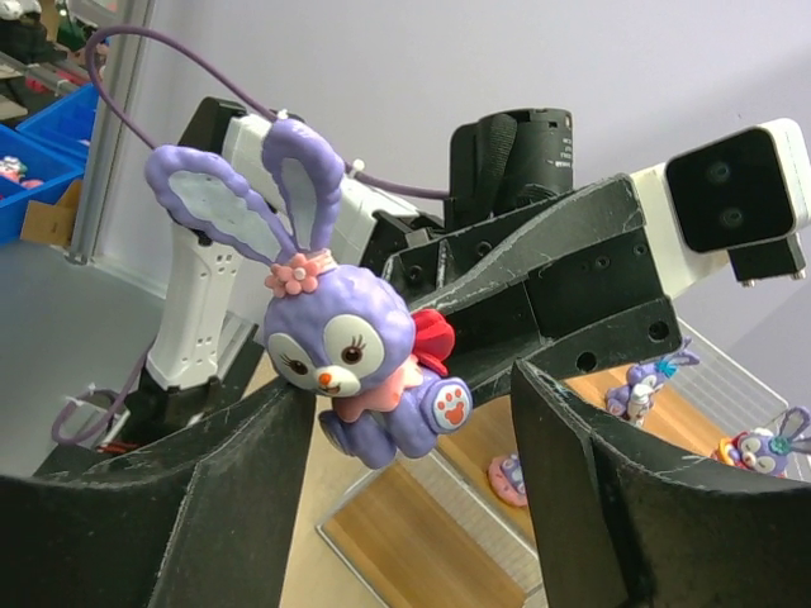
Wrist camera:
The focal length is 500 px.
Are my finger tips less than 1.2 centimetres off from the red bow near <435, 341>? Reply YES or NO. -> NO
Do I correct left or right to get aligned with the purple bunny near <345, 341>? -> Left, no doubt.
